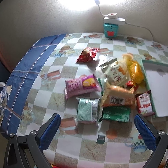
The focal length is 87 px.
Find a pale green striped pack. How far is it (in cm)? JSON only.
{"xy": [87, 111], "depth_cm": 21.7}
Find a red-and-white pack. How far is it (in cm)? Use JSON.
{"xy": [145, 104], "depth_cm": 21.7}
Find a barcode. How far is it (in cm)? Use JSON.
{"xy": [118, 99], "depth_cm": 21.3}
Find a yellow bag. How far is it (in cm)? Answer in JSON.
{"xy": [135, 71], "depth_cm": 27.0}
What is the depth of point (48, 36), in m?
0.522
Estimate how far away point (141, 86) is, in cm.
28.0
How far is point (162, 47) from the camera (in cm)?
41.6
